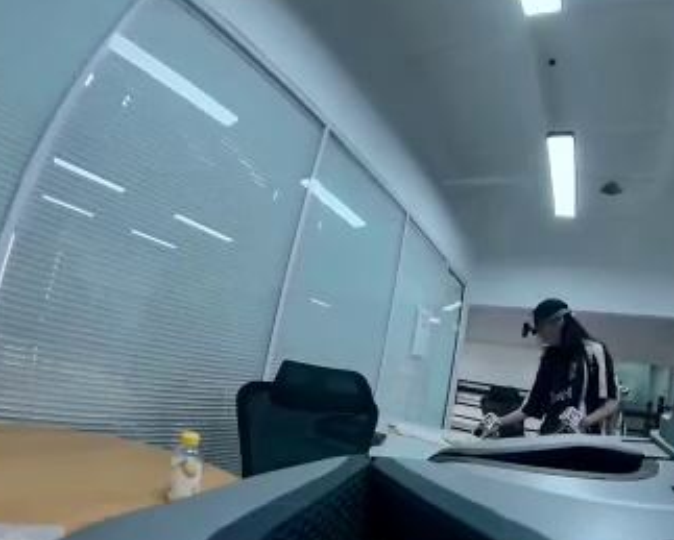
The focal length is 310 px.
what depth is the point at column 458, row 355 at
381.2 centimeters
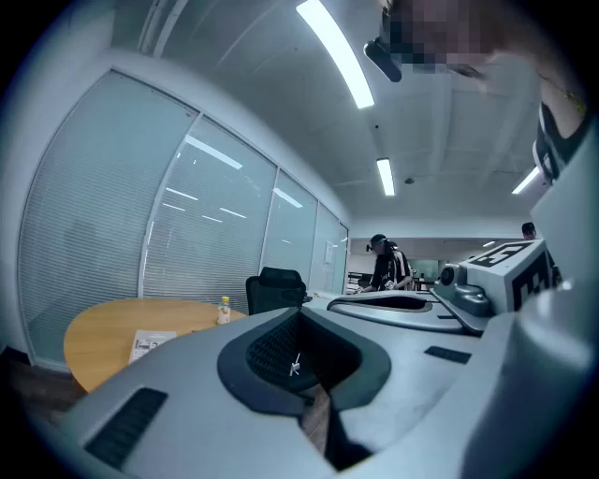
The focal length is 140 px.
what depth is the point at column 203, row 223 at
110.6 centimeters
